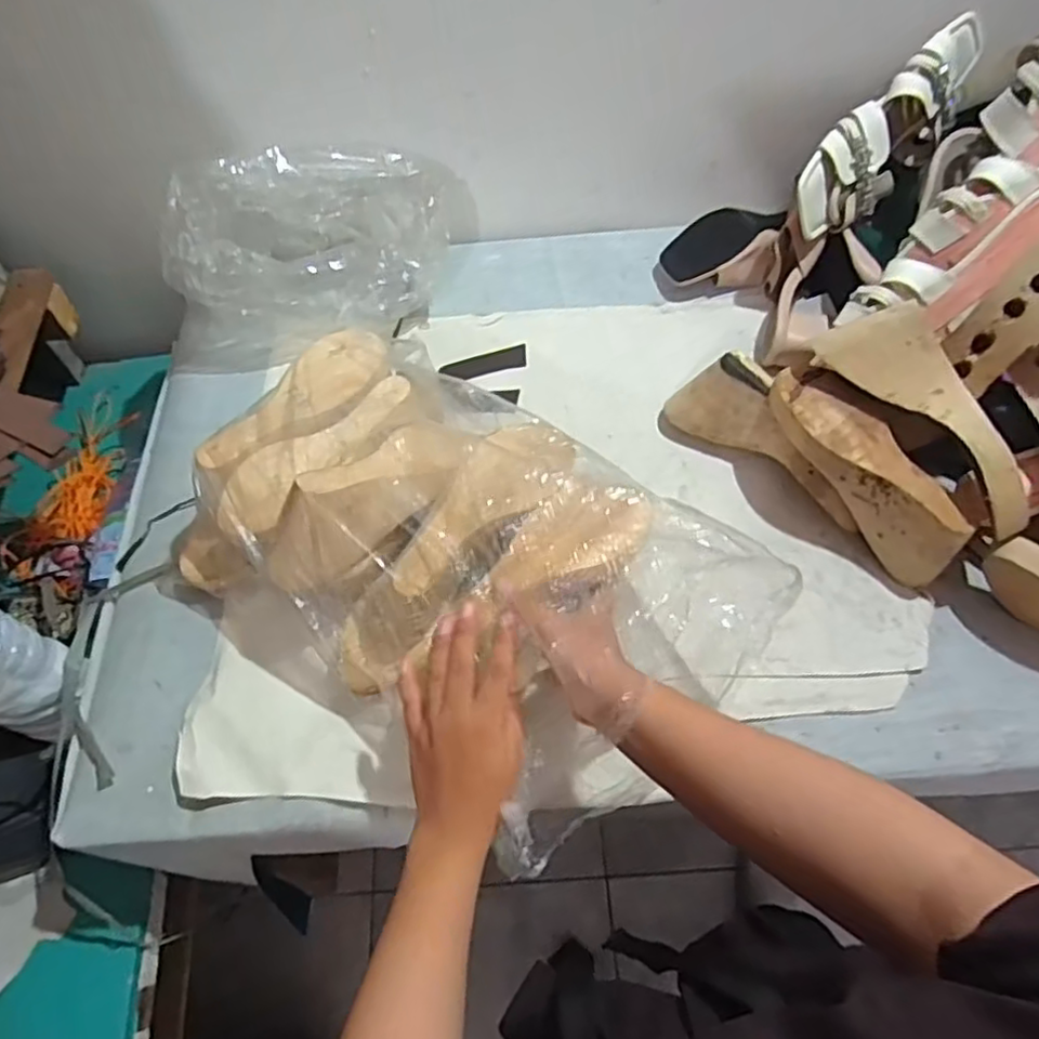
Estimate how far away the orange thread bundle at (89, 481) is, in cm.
89.3
